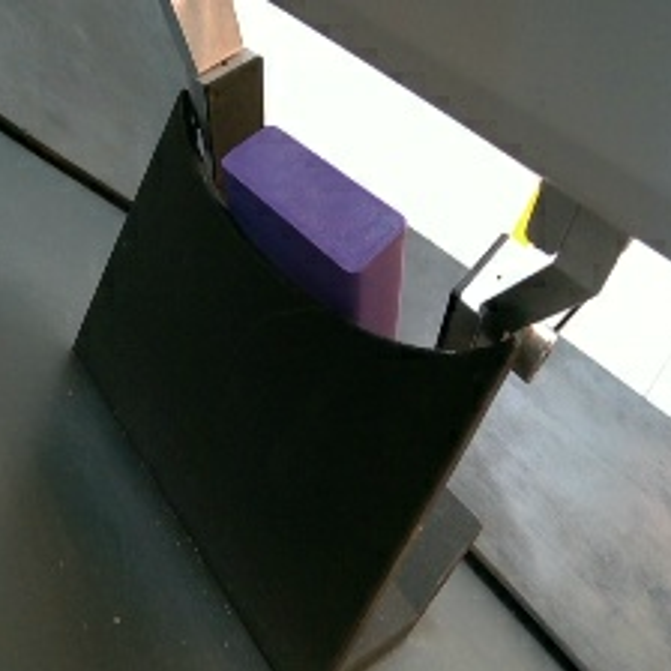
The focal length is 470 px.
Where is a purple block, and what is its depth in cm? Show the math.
Position in the image: (334, 238)
Endpoints: (223, 159), (400, 287)
Size in pixels = √((400 − 223)² + (287 − 159)²) = 218 px
Real size ≈ 5.6 cm
Distance = focal length × real size / size in pixels = 470 × 5.6 / 218 = 12.1 cm
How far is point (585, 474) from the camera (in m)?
0.329
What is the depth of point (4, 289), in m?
0.160
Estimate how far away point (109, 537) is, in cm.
10.5
